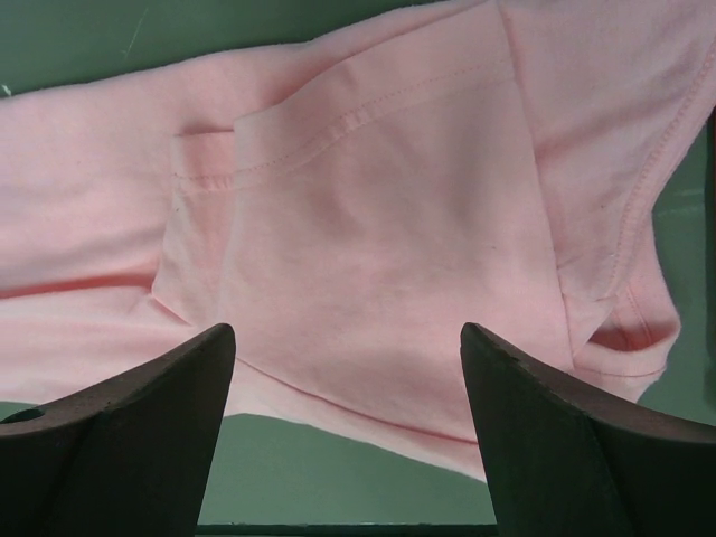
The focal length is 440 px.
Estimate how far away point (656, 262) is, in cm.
17.1
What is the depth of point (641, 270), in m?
0.174
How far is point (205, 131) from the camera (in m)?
0.177
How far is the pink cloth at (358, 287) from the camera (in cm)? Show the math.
Actual size ≈ 17.9 cm
Edge pixels: (358, 25), (358, 439)
Size in the image = 439 − 25 = 414 px
Depth = focal length × actual size / size in the image = 440 × 17.9 / 414 = 19.0 cm
